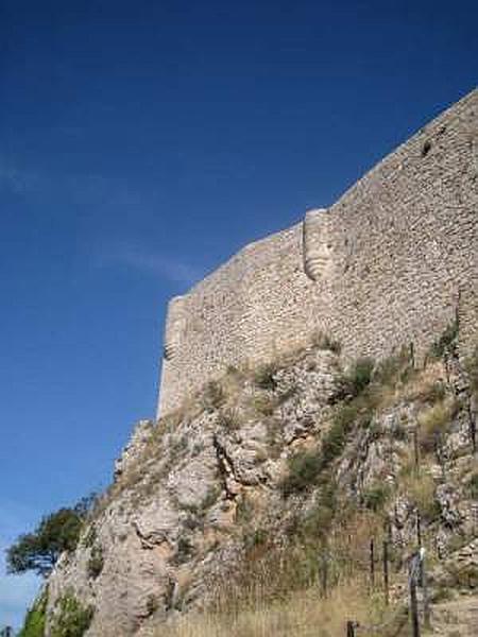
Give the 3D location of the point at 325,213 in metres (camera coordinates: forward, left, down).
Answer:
(19.73, -2.07, -2.51)

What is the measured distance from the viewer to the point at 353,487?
12414 mm

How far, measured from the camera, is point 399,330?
15.7 m

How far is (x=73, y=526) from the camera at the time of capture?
86.6 feet

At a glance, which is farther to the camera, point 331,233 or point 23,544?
point 23,544

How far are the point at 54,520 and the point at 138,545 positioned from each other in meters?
14.2

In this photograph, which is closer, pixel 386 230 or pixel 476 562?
pixel 476 562

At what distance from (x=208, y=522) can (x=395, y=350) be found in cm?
487

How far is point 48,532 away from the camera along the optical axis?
2970cm

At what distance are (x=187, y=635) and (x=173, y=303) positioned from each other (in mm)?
17190

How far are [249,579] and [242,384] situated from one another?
792cm

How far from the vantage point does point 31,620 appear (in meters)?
19.6

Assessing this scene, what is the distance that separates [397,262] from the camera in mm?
16469

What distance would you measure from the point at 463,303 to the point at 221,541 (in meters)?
6.09

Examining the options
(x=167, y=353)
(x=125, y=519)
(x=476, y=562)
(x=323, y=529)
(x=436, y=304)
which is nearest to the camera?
(x=476, y=562)

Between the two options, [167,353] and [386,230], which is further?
[167,353]

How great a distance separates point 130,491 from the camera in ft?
62.3

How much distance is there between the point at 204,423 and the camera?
1841cm

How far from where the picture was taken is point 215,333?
22.3 meters

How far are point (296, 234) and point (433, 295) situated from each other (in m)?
6.13

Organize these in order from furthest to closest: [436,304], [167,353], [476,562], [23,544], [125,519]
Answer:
[23,544], [167,353], [125,519], [436,304], [476,562]

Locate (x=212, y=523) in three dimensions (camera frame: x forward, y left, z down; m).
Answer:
(15.75, 0.50, 3.93)

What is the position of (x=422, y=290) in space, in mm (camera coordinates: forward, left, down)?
(15375, -3419, -525)
